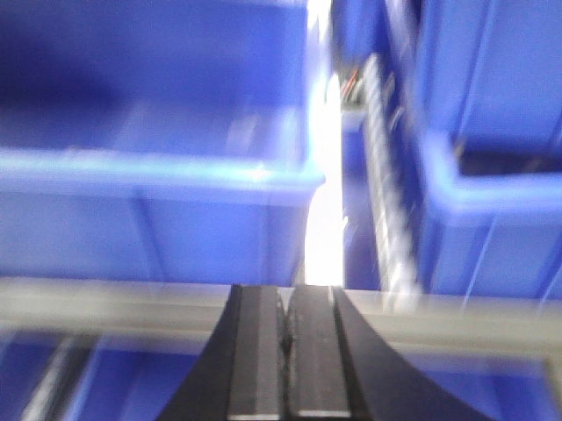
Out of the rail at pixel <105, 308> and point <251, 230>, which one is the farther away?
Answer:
the rail at pixel <105, 308>
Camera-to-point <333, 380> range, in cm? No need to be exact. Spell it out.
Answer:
eight centimetres
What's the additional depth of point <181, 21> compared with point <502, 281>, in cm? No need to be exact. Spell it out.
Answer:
twenty centimetres
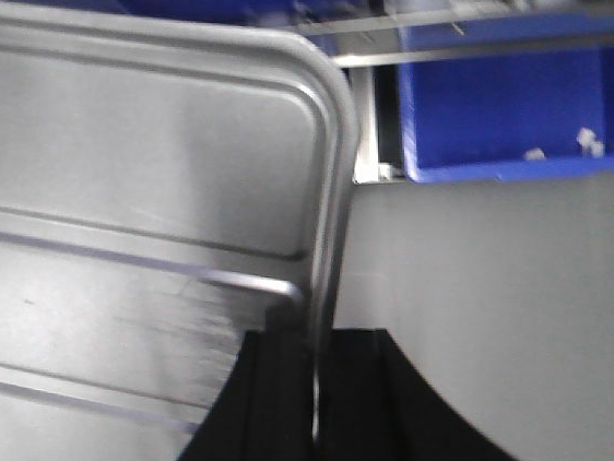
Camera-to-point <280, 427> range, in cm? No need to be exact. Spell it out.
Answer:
eight centimetres
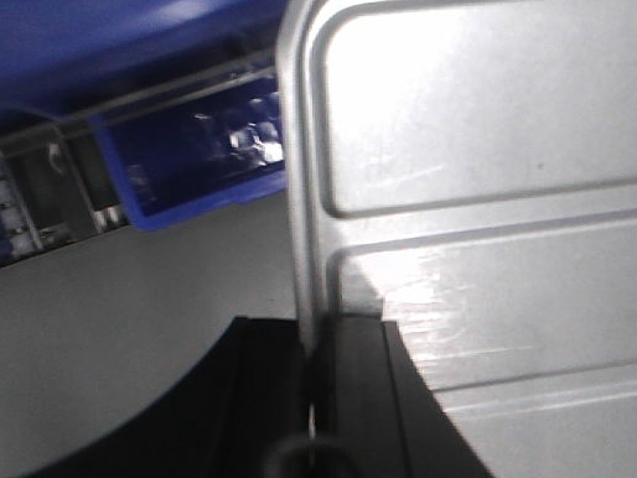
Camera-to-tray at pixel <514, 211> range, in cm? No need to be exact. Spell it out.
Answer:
thirteen centimetres
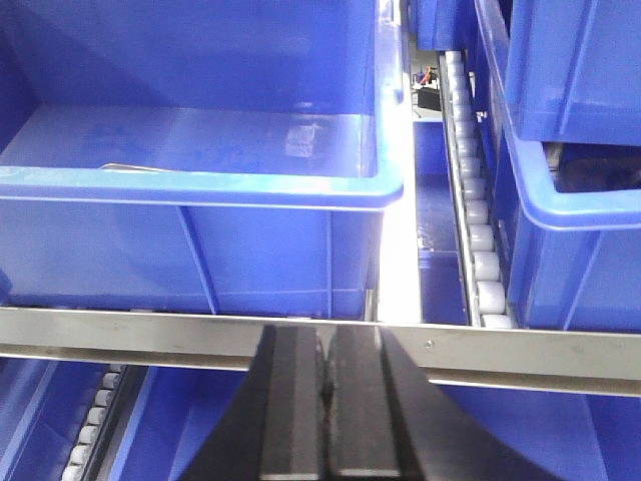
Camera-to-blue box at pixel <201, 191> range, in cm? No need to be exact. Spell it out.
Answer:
thirty-one centimetres
